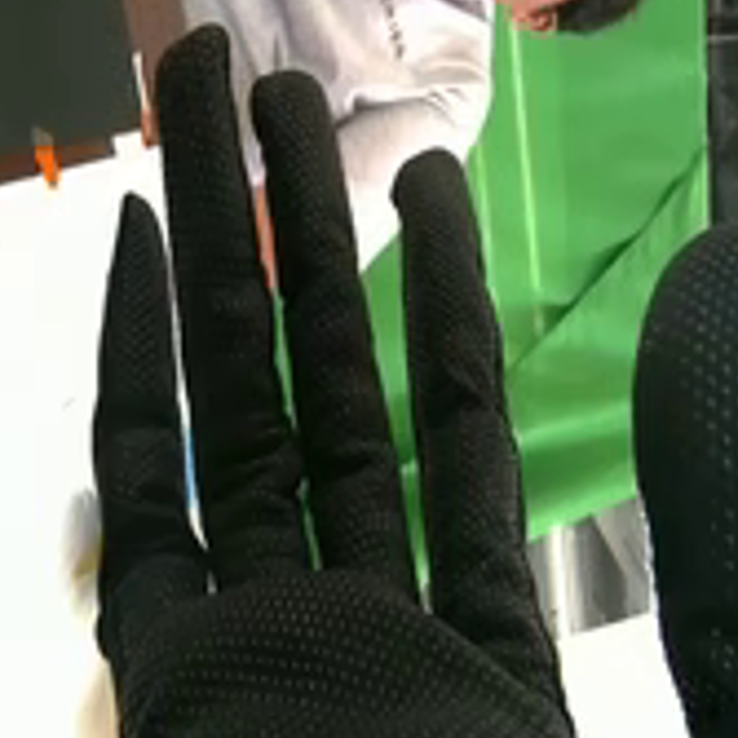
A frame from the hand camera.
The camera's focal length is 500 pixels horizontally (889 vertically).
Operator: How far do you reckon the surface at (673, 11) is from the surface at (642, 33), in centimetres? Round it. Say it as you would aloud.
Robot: Eight centimetres
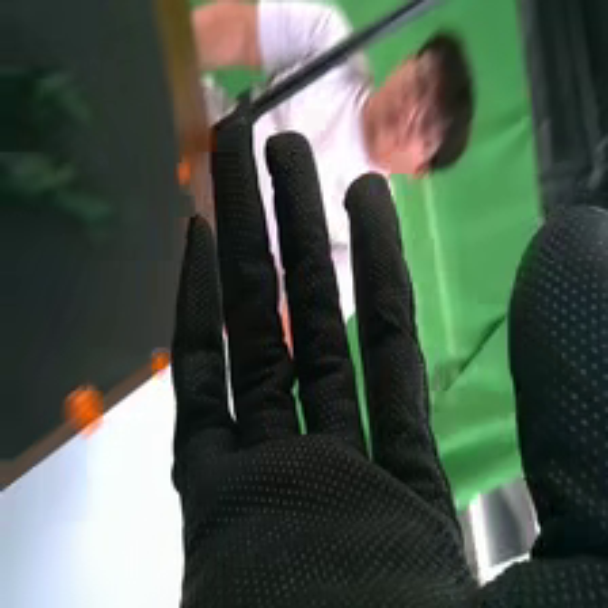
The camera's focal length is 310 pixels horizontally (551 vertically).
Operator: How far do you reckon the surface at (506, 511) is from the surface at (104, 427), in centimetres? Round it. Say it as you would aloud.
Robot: Four hundred thirty-five centimetres
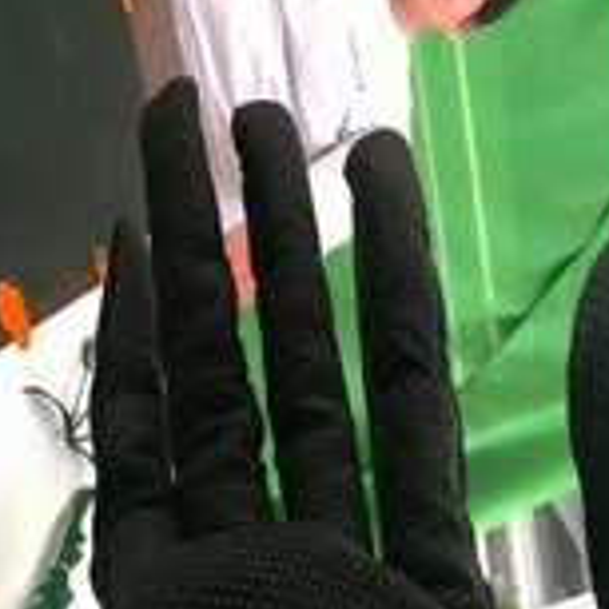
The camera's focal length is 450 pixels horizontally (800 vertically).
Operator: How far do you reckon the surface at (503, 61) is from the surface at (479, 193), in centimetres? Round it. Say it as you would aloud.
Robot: Twenty-three centimetres
